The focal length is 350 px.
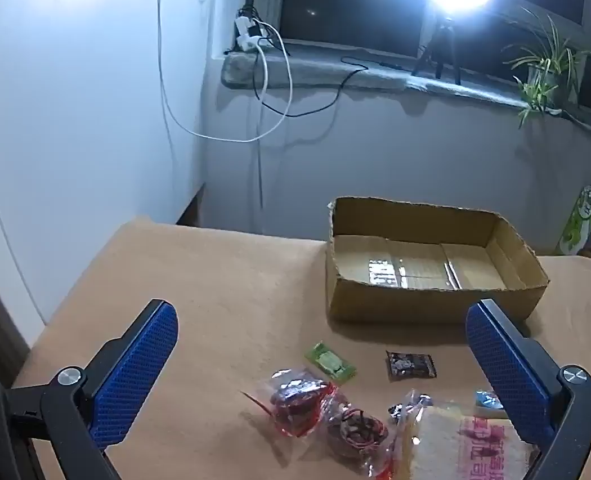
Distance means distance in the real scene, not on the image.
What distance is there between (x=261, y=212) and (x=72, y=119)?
629mm

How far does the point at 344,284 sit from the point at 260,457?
174 mm

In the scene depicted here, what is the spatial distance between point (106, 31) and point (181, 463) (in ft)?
1.50

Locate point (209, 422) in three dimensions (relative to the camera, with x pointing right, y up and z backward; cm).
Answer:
(-7.2, -15.0, -24.9)

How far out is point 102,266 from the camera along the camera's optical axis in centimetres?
38.6

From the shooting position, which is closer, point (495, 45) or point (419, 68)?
point (419, 68)

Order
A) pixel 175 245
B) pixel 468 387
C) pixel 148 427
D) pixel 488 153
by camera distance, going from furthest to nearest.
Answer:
1. pixel 488 153
2. pixel 175 245
3. pixel 468 387
4. pixel 148 427

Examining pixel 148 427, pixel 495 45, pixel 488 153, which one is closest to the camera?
pixel 148 427

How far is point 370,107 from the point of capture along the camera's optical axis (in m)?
0.74

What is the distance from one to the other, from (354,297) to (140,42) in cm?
45.3

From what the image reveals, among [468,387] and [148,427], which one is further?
[468,387]

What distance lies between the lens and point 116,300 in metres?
0.35

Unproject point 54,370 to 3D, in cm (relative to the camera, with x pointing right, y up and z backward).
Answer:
(-23.0, -13.0, -25.5)

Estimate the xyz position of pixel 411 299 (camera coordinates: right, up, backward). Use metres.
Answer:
(0.111, -0.060, -0.321)

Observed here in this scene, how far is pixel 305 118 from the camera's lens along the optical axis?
771mm

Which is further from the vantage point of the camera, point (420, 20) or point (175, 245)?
point (420, 20)

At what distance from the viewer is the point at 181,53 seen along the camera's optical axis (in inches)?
22.20

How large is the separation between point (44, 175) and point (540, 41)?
1853 millimetres

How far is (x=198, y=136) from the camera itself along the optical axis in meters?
0.76

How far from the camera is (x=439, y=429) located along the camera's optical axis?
202 millimetres

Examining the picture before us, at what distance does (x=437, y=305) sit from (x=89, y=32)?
484mm

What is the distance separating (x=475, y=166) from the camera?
792 millimetres

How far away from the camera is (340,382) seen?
0.965 ft
